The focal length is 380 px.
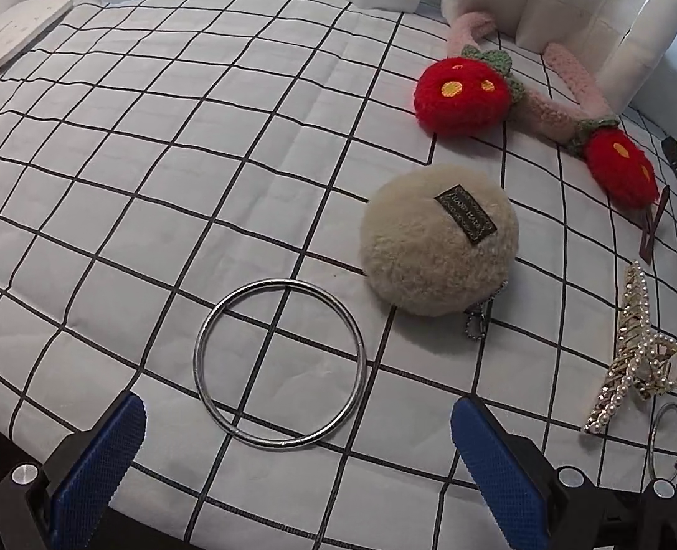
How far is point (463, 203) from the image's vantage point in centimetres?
15.1

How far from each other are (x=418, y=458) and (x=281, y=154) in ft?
0.546

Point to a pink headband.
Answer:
(536,86)

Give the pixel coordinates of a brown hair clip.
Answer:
(649, 233)

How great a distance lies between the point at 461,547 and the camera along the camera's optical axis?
5.05 inches

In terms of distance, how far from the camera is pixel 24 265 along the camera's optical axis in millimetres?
155

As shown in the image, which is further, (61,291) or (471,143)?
(471,143)

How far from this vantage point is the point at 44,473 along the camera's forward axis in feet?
0.187

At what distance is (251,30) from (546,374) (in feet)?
1.000

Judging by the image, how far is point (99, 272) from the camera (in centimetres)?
16.0

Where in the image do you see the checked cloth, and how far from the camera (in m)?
(150, 133), 0.198 m

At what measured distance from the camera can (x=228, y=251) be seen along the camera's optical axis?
0.174m

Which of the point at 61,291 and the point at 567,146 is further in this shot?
the point at 567,146

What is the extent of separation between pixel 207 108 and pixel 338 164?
9.0 cm

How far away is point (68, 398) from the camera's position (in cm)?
13.2

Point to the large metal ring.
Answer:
(279, 362)

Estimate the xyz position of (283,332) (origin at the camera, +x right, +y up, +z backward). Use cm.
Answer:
(-2.3, -2.5, -16.3)

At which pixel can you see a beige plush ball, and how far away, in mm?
(440, 240), 144 mm

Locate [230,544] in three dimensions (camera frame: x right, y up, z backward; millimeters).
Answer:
(-39, -105, -118)

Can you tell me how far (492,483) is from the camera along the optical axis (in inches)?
3.27

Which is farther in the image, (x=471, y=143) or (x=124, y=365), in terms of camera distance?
(x=471, y=143)

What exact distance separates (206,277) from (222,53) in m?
0.176

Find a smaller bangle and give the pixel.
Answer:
(668, 436)
